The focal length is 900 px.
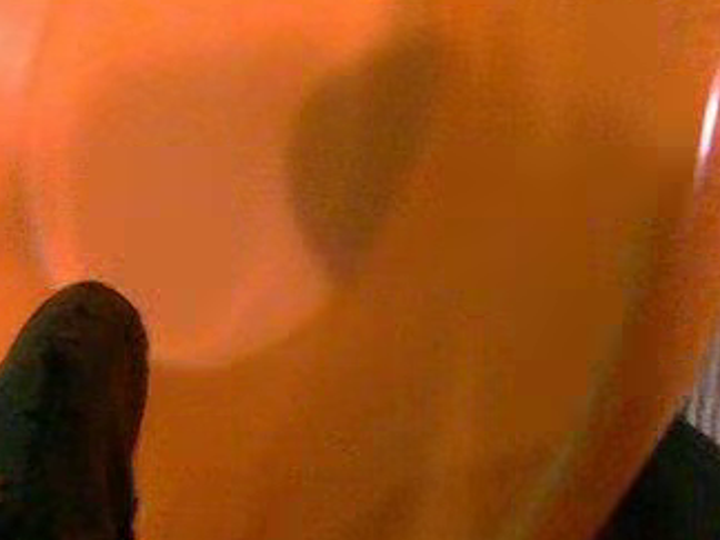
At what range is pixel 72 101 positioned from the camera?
170 millimetres

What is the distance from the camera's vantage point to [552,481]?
6.4 centimetres

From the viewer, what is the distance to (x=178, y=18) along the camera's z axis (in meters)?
0.155

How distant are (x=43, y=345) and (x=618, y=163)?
0.163 ft

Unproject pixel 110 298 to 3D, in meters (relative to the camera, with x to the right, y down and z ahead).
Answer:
(-0.026, 0.003, 0.090)

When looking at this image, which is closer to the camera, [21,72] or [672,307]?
[672,307]

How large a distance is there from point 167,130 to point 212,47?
1.7 cm

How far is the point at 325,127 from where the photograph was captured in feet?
0.451

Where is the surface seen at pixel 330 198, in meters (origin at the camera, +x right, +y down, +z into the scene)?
(-0.005, -0.011, 0.136)

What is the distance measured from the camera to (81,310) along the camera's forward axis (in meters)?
0.085

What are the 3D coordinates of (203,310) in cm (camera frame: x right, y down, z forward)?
(-2.6, 0.7, 14.8)

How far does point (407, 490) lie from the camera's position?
77 mm

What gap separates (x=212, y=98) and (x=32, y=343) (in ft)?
0.263

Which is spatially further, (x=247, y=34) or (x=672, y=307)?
(x=247, y=34)

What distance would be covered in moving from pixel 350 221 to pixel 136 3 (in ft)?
0.212

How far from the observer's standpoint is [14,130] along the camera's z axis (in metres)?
0.176

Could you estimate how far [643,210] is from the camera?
0.062 metres

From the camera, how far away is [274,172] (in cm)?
14.3

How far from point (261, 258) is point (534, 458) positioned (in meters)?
0.083

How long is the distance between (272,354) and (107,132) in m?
0.059
